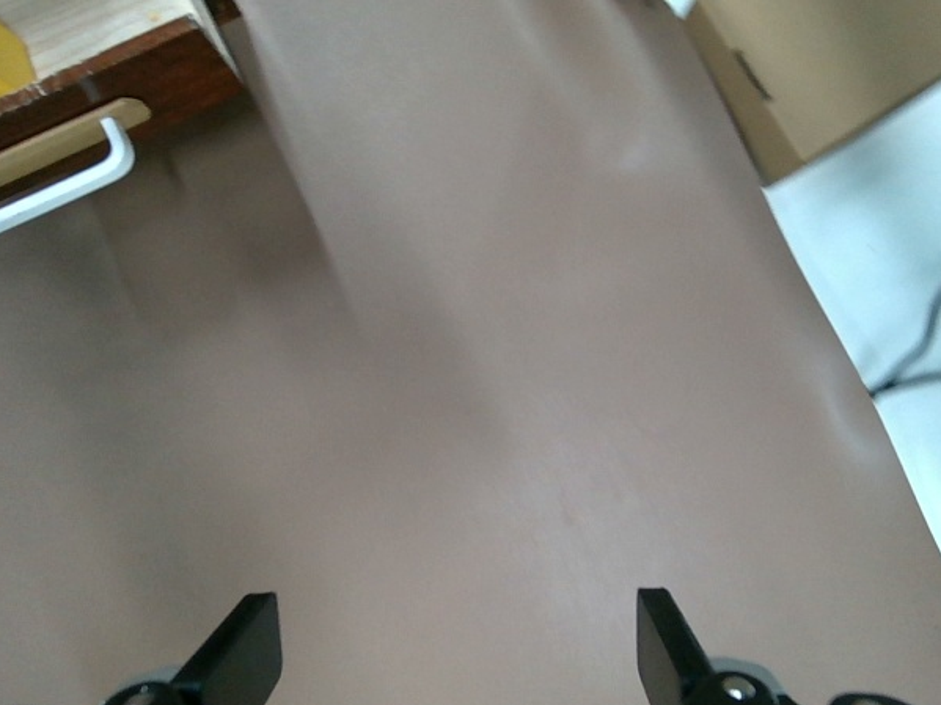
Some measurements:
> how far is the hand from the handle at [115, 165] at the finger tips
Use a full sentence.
Measured from the fingertips, the handle at [115, 165] is 15 inches away.
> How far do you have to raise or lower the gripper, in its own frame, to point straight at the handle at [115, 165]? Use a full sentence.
The TCP, moving up or down in the gripper frame to center on the handle at [115, 165], needs to go 7 inches up.
